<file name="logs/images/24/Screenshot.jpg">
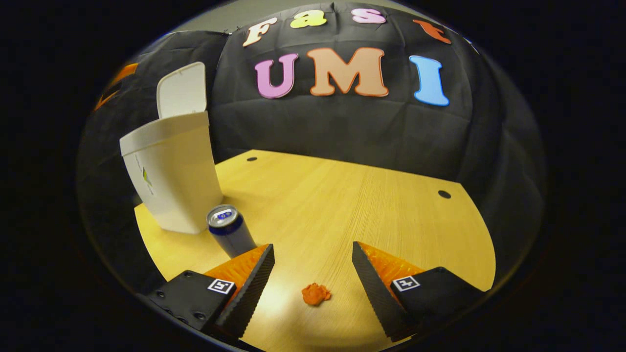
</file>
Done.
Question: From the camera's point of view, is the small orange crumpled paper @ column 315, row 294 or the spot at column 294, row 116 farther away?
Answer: The spot at column 294, row 116

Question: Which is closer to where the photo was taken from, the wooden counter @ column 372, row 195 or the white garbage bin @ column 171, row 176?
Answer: The white garbage bin

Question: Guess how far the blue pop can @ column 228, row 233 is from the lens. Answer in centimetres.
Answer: 18.2 cm

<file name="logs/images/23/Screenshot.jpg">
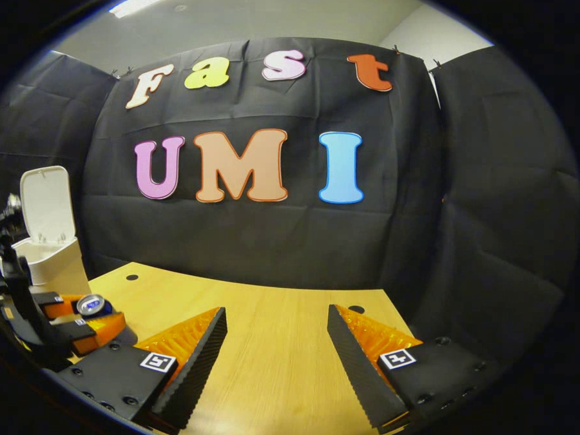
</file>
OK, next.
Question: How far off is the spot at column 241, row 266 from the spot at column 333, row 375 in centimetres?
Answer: 58.0 cm

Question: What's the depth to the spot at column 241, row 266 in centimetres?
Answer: 78.8 cm

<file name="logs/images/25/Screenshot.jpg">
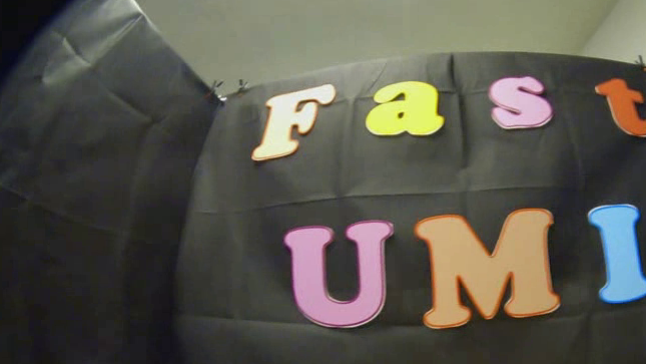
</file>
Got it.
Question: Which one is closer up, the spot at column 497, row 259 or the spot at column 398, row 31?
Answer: The spot at column 497, row 259

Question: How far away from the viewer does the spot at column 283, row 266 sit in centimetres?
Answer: 84.4 cm

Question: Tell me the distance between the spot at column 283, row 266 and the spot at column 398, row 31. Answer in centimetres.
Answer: 200.1 cm

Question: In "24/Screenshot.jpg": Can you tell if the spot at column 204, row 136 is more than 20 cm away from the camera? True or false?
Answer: True

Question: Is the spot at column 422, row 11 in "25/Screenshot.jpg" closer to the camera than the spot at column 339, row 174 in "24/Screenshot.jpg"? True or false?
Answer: False

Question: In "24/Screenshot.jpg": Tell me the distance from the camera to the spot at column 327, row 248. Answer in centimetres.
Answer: 27.0 cm

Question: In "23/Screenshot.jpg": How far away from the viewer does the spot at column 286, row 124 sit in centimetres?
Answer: 74.4 cm

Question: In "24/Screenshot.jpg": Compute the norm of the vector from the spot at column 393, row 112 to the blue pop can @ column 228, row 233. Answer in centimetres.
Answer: 73.1 cm

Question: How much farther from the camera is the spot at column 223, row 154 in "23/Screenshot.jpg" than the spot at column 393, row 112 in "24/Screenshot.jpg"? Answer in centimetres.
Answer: 23.4 cm

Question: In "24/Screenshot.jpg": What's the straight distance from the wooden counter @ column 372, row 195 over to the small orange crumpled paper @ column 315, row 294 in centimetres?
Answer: 34.1 cm

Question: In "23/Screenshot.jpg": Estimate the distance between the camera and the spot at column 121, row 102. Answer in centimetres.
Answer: 83.4 cm

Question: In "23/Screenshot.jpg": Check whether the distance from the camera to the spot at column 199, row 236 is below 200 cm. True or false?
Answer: True

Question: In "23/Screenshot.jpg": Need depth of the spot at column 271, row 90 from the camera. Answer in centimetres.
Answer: 75.5 cm

